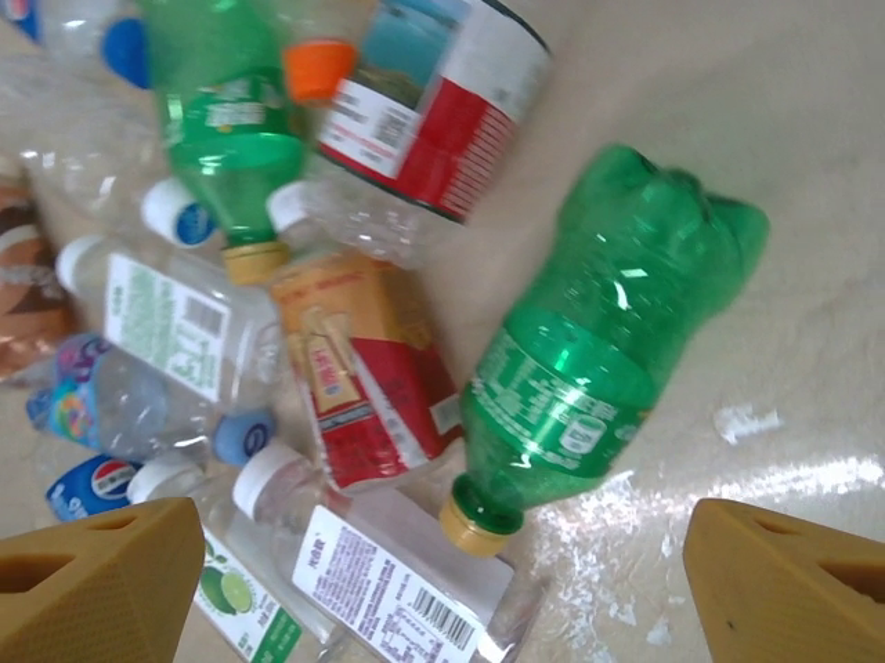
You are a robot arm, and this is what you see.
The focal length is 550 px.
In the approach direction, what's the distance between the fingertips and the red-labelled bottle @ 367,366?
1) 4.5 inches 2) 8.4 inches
1
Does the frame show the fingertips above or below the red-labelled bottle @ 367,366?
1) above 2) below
2
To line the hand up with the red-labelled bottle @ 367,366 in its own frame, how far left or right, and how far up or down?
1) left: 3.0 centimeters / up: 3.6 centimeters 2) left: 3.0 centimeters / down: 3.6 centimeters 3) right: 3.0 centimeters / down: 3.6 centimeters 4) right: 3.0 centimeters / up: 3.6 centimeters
2
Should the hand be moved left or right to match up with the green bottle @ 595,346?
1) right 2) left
1
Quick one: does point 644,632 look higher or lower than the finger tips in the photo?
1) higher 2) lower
2
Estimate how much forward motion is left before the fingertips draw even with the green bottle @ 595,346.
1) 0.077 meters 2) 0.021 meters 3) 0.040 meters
1
